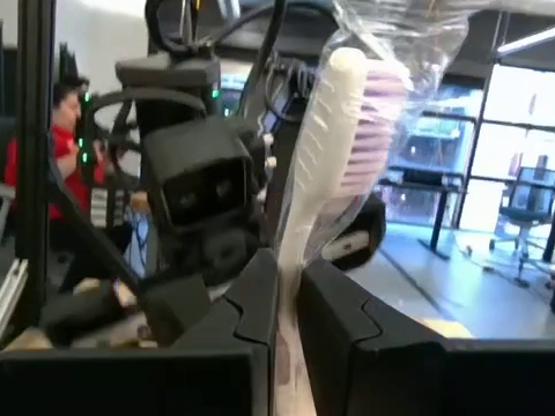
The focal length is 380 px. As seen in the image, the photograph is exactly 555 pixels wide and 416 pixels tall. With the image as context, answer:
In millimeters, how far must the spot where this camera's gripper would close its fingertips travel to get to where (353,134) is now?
43

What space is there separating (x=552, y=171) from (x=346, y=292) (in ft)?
17.38

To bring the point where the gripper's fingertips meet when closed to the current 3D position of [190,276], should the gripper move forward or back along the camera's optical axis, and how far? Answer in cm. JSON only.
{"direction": "forward", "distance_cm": 7.9}

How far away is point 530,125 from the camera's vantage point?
4503 mm

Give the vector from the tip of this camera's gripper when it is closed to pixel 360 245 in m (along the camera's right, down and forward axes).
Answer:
(0.046, 0.005, 0.125)

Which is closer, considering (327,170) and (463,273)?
(327,170)

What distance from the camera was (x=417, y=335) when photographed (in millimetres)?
61

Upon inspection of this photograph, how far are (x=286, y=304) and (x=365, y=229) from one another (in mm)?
142

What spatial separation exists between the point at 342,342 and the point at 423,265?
407.3 centimetres

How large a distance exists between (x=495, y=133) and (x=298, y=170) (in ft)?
17.13

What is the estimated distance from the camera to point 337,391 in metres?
0.07

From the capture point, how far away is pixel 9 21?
9.418ft

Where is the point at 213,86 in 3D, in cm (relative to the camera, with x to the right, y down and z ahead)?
(-3.9, -7.3, 22.4)

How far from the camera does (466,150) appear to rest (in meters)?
4.58

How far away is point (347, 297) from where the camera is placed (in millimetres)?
75

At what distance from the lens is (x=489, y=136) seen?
456.5 centimetres

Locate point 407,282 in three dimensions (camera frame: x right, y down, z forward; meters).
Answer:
(1.119, 0.644, 3.324)

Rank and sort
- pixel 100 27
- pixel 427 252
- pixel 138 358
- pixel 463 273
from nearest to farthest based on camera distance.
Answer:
pixel 138 358 → pixel 100 27 → pixel 463 273 → pixel 427 252

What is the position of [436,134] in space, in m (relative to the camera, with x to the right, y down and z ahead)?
(1.886, -0.875, 4.575)

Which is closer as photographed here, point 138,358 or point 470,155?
point 138,358

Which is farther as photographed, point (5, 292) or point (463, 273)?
point (463, 273)

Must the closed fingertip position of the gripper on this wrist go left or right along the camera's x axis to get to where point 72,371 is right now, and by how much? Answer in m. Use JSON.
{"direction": "left", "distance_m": 0.022}

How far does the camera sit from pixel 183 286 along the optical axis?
0.18m

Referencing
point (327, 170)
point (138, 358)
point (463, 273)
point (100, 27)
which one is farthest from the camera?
point (463, 273)

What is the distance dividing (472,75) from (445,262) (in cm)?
219.1

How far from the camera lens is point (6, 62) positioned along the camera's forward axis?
2.87 metres
